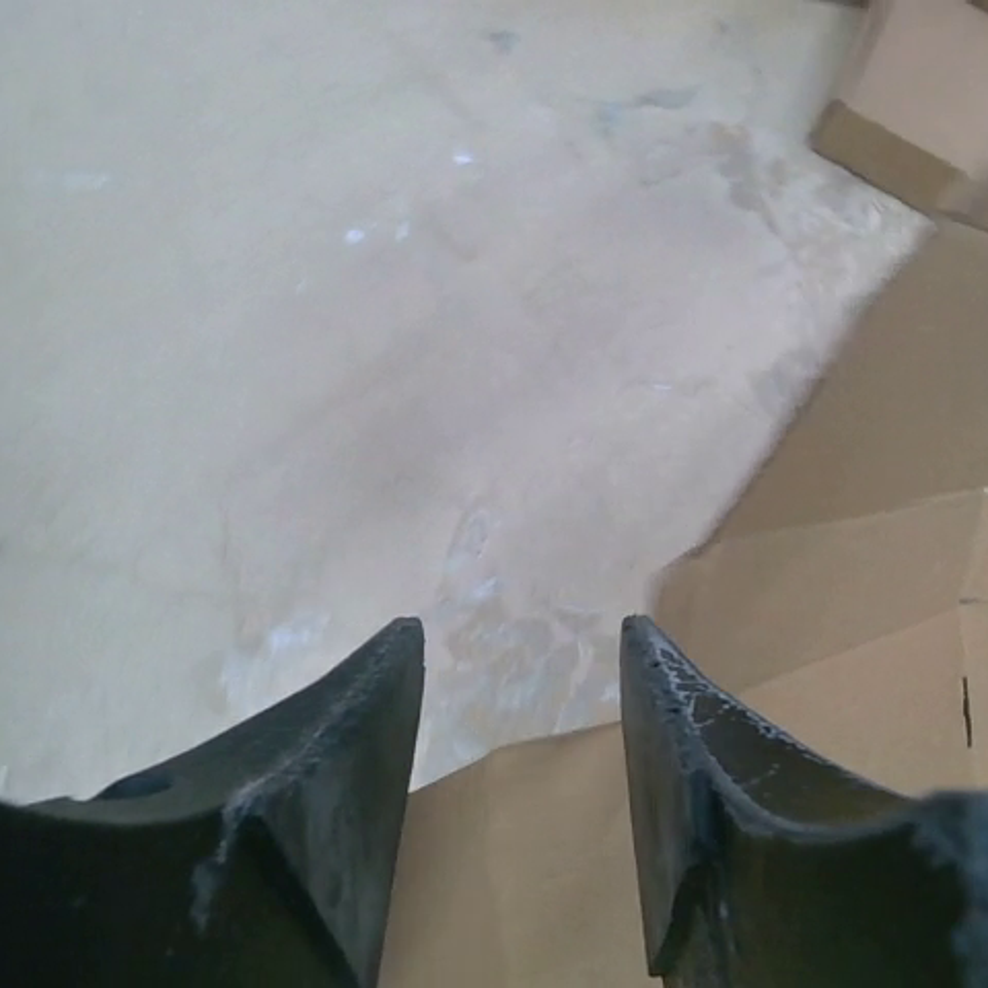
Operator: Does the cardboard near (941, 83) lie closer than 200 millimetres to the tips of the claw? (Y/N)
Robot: N
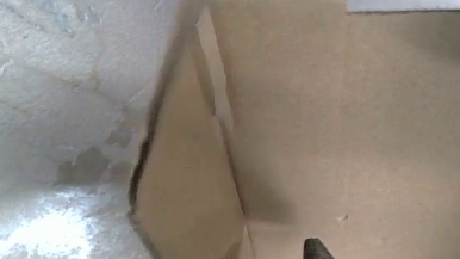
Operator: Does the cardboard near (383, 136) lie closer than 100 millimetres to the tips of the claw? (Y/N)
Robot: Y
